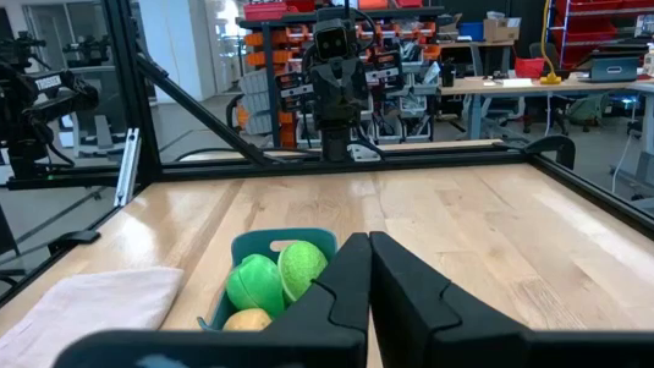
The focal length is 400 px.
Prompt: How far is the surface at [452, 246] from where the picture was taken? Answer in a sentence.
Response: It's 0.47m away.

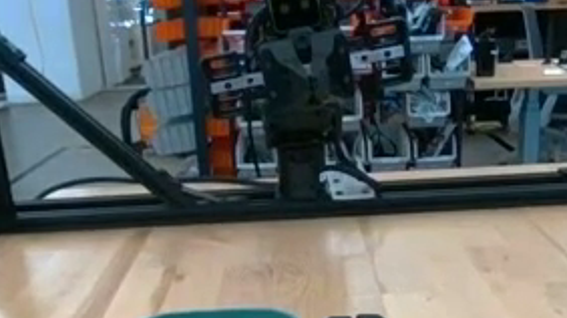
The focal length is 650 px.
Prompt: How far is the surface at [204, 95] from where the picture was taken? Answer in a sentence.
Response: It's 2.42m away.

